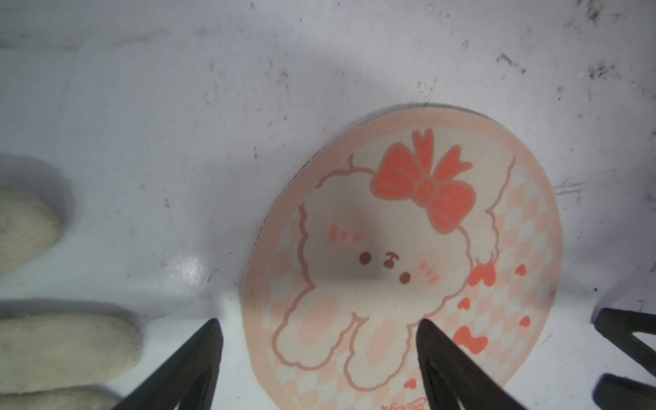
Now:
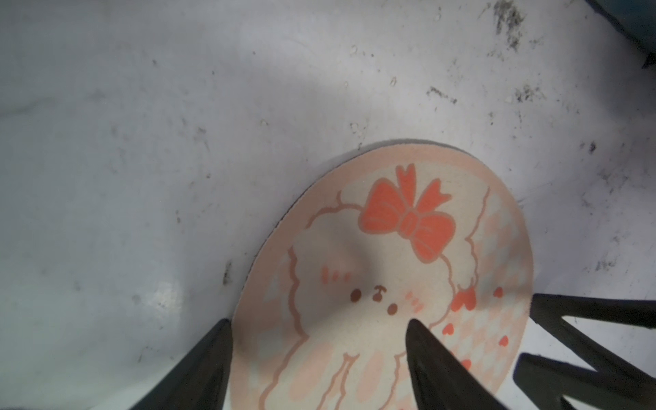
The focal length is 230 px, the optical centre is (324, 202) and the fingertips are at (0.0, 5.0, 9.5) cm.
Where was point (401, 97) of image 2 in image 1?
[470, 61]
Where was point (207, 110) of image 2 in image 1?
[291, 55]
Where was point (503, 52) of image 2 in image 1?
[581, 23]
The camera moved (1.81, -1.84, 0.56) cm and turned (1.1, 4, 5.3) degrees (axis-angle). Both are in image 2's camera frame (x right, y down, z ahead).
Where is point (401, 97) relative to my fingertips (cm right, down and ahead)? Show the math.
Same point in image 1: (470, 61)
Lens distortion: small
With the camera's turn undone = (470, 61) rotated by (-1.1, -4, -5.3) degrees = (434, 61)
Shift in y = 61 - 97 = -36 px
Pixels from centre = 61 - 202 = -141 px
Depth = (focal length · move down - pixels from centre · move ahead) / shift = (230 · (-1.84) - (-141) · 0.56) / (-36) = (-423.2 - (-78.96)) / (-36) = -344.24 / (-36) = 9.6 cm
Right of the camera ≈ 3.2 cm
Down from the camera ≈ -4.1 cm
From the fingertips = (right, down, depth) - fingertips = (3.2, -4.1, 9.6) - (0.0, 5.0, 9.5) = (3.2, -9.1, 0.1) cm
Between the fingers? no
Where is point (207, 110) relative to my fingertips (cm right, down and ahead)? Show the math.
Same point in image 1: (291, 55)
Lens distortion: small
With the camera's turn undone = (291, 55) rotated by (-1.1, -4, -5.3) degrees = (262, 63)
Shift in x = 262 - 207 = 55 px
Pixels from centre = 262 - 324 = -62 px
Depth = (focal length · move right - pixels from centre · move ahead) / shift = (230 · 1.81 - (-62) · 0.56) / 55 = (416.3 - (-34.72)) / 55 = 451.02 / 55 = 8.2 cm
Right of the camera ≈ -4.1 cm
Down from the camera ≈ -3.0 cm
From the fingertips = (right, down, depth) - fingertips = (-4.1, -3.0, 8.2) - (0.0, 5.0, 9.5) = (-4.1, -8.0, -1.3) cm
Between the fingers? no
